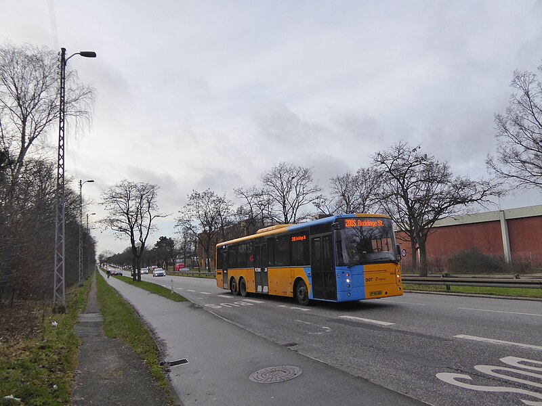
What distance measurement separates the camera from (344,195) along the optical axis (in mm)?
43500

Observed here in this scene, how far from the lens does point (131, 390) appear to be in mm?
5652

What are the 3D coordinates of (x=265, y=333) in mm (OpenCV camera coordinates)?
(-126, 3255, 9875)

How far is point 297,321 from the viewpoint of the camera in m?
11.4

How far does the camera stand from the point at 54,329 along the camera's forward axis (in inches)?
438

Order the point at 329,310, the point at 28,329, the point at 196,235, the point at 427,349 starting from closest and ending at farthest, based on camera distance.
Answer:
the point at 427,349, the point at 28,329, the point at 329,310, the point at 196,235

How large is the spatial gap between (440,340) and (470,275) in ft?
101

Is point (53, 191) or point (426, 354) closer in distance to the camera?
point (426, 354)

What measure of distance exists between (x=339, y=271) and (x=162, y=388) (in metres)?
7.94

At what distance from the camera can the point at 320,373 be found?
5934 mm

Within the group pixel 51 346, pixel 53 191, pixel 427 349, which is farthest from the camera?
pixel 53 191

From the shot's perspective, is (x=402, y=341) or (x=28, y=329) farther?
(x=28, y=329)

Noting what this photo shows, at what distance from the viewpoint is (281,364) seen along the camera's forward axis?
668cm

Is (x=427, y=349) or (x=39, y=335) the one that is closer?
(x=427, y=349)

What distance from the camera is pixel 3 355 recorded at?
760cm

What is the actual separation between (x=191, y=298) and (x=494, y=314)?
50.0 feet

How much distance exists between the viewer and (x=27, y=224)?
1588cm

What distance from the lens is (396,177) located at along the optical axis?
1220 inches

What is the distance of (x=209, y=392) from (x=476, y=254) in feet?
123

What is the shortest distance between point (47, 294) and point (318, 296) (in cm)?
1682

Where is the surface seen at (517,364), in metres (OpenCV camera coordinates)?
(3.61, 2.37, 5.83)

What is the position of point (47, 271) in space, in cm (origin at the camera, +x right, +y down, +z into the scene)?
(-1195, 364, 2123)

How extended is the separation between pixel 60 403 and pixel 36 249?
52.7 feet
